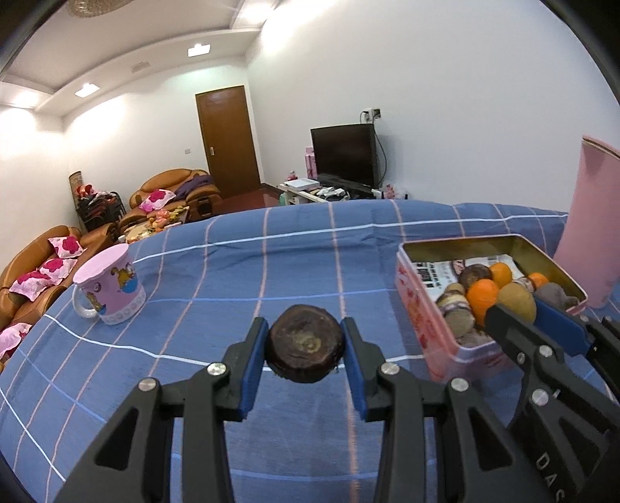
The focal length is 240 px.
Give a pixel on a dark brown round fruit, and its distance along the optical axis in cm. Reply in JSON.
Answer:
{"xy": [305, 348], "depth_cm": 9.9}

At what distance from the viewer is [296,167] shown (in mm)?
2832

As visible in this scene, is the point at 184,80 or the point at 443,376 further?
the point at 184,80

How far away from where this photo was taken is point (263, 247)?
307 mm

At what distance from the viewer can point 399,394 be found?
6.3 cm

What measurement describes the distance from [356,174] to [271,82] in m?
2.277

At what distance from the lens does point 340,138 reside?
1.574 meters

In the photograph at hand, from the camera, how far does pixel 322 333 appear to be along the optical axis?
0.340ft

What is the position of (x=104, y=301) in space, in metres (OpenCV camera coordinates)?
(-0.260, 0.048, 0.227)

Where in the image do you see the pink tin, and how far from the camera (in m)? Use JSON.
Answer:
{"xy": [417, 313], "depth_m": 0.187}

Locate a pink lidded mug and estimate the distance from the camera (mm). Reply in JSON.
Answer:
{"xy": [109, 284], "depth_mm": 227}

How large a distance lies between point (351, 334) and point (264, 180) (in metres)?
4.569

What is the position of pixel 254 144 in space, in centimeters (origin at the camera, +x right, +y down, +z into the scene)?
(-90.0, -222.7, 392.3)

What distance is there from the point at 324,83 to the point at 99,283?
7.342 ft

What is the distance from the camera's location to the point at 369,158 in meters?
1.400

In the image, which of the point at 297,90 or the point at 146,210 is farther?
the point at 146,210

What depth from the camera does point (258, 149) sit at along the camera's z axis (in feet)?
13.099

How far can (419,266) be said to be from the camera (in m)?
0.255

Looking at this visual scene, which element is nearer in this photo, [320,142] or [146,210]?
[320,142]

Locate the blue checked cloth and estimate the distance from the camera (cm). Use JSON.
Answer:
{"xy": [240, 271], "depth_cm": 30.2}

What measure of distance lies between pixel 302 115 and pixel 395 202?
246.3cm
